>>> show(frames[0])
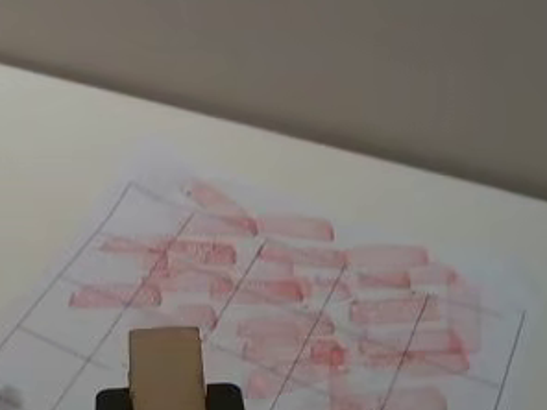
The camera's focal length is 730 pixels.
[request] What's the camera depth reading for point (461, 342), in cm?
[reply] 31.6 centimetres.
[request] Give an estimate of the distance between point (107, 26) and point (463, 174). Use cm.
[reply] 22.3 centimetres.
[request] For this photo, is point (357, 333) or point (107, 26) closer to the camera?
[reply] Point (357, 333).
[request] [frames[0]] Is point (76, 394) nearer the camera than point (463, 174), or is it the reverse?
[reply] Point (76, 394).
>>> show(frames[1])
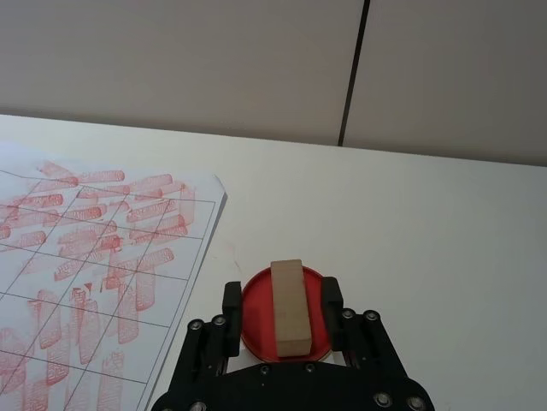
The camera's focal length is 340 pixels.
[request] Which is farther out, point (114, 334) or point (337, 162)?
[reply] Point (337, 162).
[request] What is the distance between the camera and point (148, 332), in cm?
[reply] 20.4 centimetres.
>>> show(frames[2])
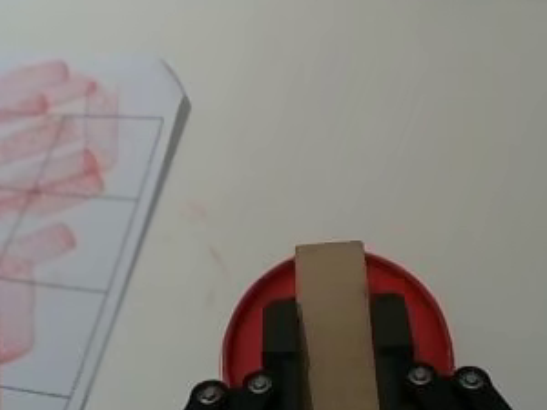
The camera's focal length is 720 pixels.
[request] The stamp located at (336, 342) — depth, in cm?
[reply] 16.1 centimetres.
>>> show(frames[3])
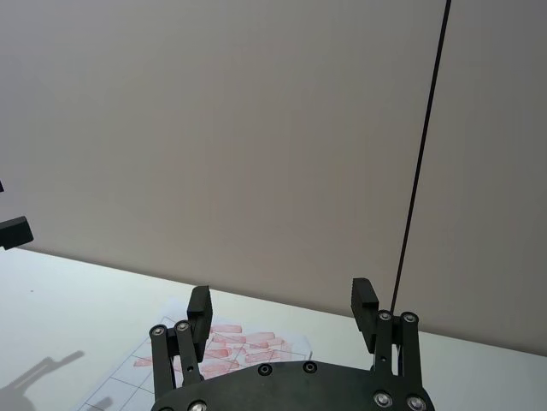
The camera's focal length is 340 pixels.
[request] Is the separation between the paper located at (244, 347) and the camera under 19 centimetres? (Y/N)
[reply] N.
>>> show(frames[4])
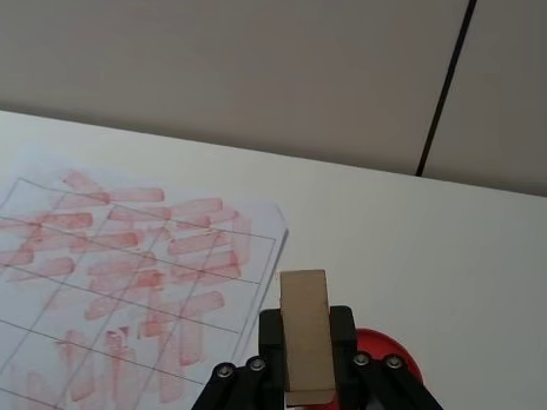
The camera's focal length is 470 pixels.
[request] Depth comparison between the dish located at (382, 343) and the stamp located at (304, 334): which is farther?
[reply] The dish.
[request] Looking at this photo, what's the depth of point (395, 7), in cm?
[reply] 29.2 centimetres.
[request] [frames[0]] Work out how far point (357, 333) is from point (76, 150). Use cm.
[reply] 17.3 centimetres.
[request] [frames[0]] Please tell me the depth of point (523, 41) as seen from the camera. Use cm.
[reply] 36.7 centimetres.
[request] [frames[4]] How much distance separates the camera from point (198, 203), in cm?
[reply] 32.3 centimetres.
